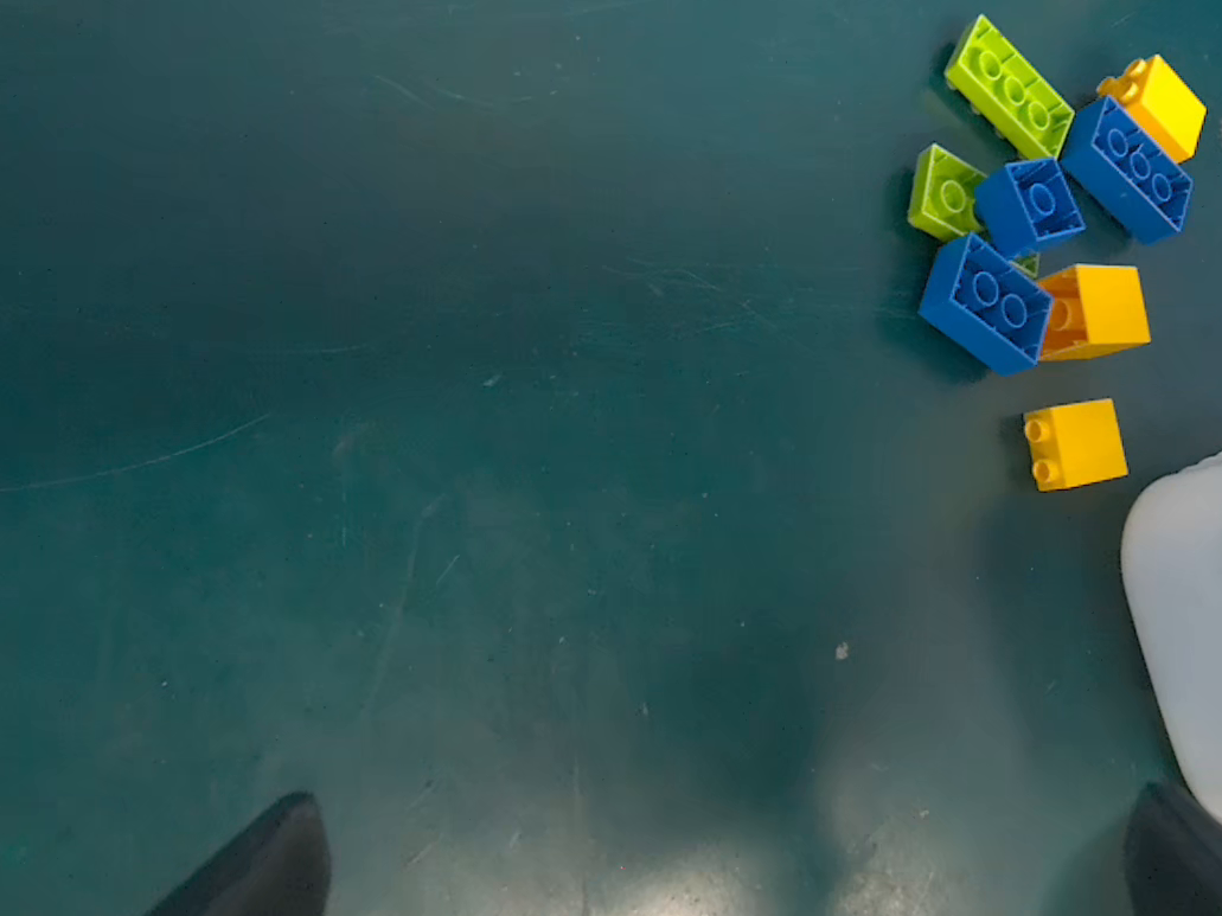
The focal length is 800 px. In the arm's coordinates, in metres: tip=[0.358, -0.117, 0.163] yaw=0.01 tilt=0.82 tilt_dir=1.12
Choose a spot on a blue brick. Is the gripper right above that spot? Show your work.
Blue brick: pixel (989, 306)
Where the gripper would land: (486, 675)
Gap right in the picture ≈ 0.182 m
Gap up in the picture ≈ 0.120 m
Picture right, in the arm's axes = (cos(yaw), sin(yaw)) = (cos(0.01), sin(0.01)) = (1.000, 0.010)
Picture up, in the arm's axes = (-sin(yaw), cos(yaw)) = (-0.010, 1.000)
Move = gap right · picture right + gap up · picture up = 0.182 · (1.000, 0.010) + 0.120 · (-0.010, 1.000) = (0.181, 0.122) m
New position = tip + move = (0.358, -0.117) + (0.181, 0.122) = (0.539, 0.005) m
Distance to move = √(0.181² + 0.122²) = 0.218 m
Lined up (within 0.02 m)? 0.218 ≥ 0.02, so no
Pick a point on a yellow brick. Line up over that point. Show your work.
Yellow brick: pixel (1075, 434)
Where the gripper would land: (486, 675)
Gap right in the picture ≈ 0.228 m
Gap up in the picture ≈ 0.076 m
Picture right, in the arm's axes = (cos(yaw), sin(yaw)) = (cos(0.01), sin(0.01)) = (1.000, 0.010)
Picture up, in the arm's axes = (-sin(yaw), cos(yaw)) = (-0.010, 1.000)
Move = gap right · picture right + gap up · picture up = 0.228 · (1.000, 0.010) + 0.076 · (-0.010, 1.000) = (0.227, 0.078) m
New position = tip + move = (0.358, -0.117) + (0.227, 0.078) = (0.585, -0.039) m
Distance to move = √(0.227² + 0.078²) = 0.240 m
Lined up to begin with (within 0.02 m)? 0.240 ≥ 0.02, so no
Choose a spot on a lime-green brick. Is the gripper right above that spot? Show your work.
Lime-green brick: pixel (989, 69)
Where the gripper would land: (486, 675)
Gap right in the picture ≈ 0.199 m
Gap up in the picture ≈ 0.226 m
Picture right, in the arm's axes = (cos(yaw), sin(yaw)) = (cos(0.01), sin(0.01)) = (1.000, 0.010)
Picture up, in the arm's axes = (-sin(yaw), cos(yaw)) = (-0.010, 1.000)
Move = gap right · picture right + gap up · picture up = 0.199 · (1.000, 0.010) + 0.226 · (-0.010, 1.000) = (0.197, 0.228) m
New position = tip + move = (0.358, -0.117) + (0.197, 0.228) = (0.555, 0.111) m
Distance to move = √(0.197² + 0.228²) = 0.301 m
Lined up (within 0.02 m)? 0.301 ≥ 0.02, so no
